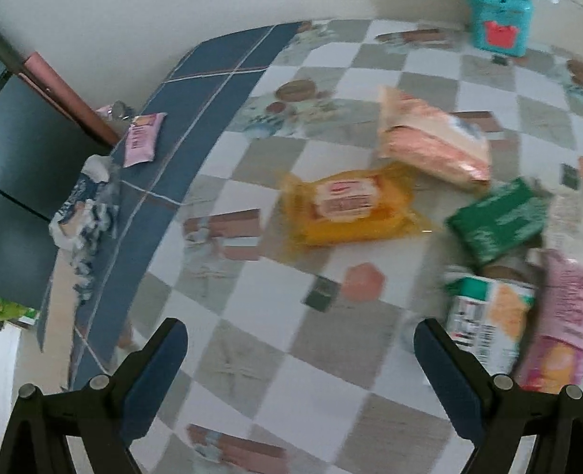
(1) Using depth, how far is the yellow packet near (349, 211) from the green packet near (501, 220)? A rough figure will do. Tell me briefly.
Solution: Estimated: 11 centimetres.
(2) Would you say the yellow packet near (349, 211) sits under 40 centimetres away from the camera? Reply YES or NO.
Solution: YES.
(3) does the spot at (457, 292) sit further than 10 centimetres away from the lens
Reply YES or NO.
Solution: YES.
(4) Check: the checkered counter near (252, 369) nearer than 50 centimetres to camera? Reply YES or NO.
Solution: YES.
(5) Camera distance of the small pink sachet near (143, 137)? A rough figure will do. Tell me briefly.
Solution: The small pink sachet near (143, 137) sits about 37 centimetres away.
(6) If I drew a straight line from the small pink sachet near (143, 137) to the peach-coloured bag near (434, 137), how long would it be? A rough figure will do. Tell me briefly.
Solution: Roughly 38 centimetres in a straight line.
